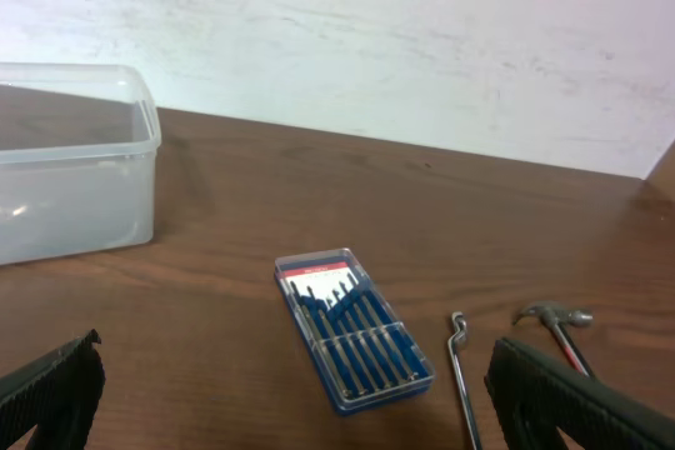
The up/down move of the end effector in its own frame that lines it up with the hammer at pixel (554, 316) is 139mm down.
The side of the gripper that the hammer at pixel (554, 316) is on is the right.
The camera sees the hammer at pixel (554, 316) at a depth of 335mm.
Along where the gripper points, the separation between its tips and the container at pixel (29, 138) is 309mm.
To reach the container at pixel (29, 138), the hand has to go left.
